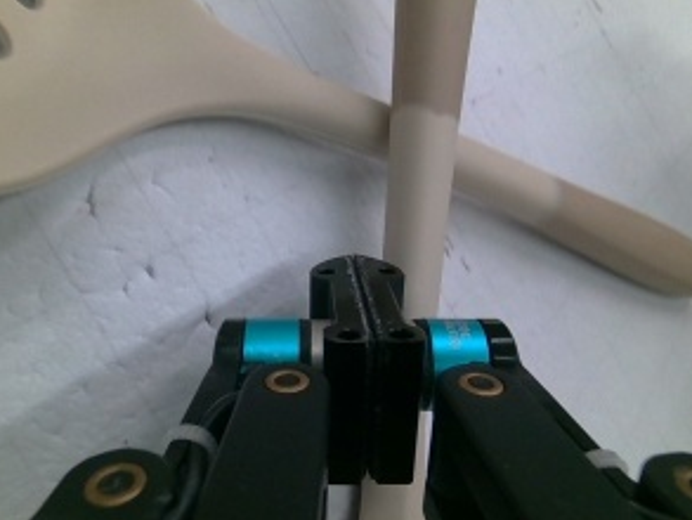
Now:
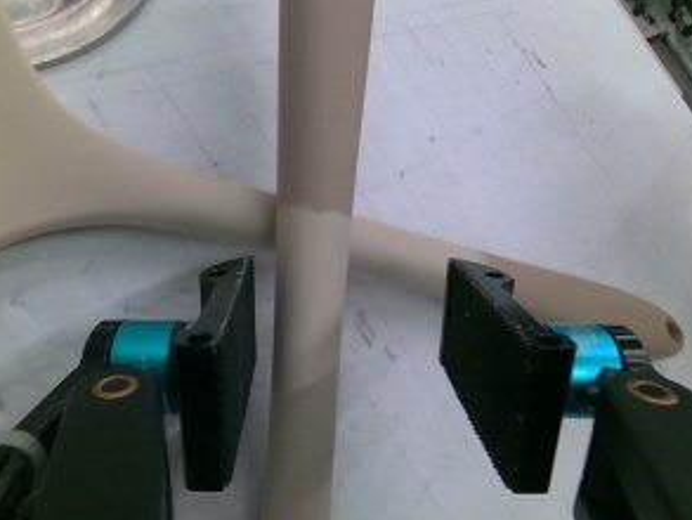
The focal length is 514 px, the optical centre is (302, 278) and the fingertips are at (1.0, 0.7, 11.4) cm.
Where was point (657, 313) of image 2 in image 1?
out of view
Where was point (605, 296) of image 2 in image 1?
[654, 232]
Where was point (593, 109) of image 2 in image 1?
[644, 57]
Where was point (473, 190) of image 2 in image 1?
[535, 123]
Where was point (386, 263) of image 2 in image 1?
[480, 181]
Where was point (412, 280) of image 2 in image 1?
[497, 198]
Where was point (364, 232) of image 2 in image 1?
[464, 150]
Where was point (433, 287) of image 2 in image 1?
[512, 207]
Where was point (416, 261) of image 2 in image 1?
[502, 180]
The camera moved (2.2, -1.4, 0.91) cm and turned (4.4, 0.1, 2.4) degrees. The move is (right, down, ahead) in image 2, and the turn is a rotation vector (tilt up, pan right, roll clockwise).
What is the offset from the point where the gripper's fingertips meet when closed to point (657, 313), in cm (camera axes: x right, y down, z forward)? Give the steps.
In image 1: out of view, so can't triangulate
Depth: about 18.6 cm
Right of the camera: about 13.0 cm
Down from the camera: about 1.3 cm
Offset = (right, down, depth) - fingertips = (13.0, 1.3, 18.6) - (1.0, 0.7, 11.4) = (12.0, 0.6, 7.2) cm
If I closed now, would that point be between the fingertips? no
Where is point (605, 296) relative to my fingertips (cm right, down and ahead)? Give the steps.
In image 1: (654, 232)
Lens distortion: small
With the camera's turn undone = (654, 232) rotated by (-4.4, -0.1, -2.4) degrees = (650, 257)
Parallax in x = 650 - 605 = 45 px
Pixels from centre = 650 - 302 = 348 px
Depth = (focal length * move right - pixels from centre * move ahead) / parallax = (514 * 2.2 - 348 * 0.91) / 45 = (1130.8 - 316.68) / 45 = 814.12 / 45 = 18.1 cm
Right of the camera = (x - centre x) * depth / focal length = (605 - 302) * 18.1 / 514 = 10.7 cm
Down from the camera = (y - centre y) * depth / focal length = (296 - 278) * 18.1 / 514 = 0.6 cm
Offset = (right, down, depth) - fingertips = (10.7, 0.6, 18.1) - (1.0, 0.7, 11.4) = (9.7, -0.1, 6.7) cm
If I closed now, would that point be between the fingertips? no
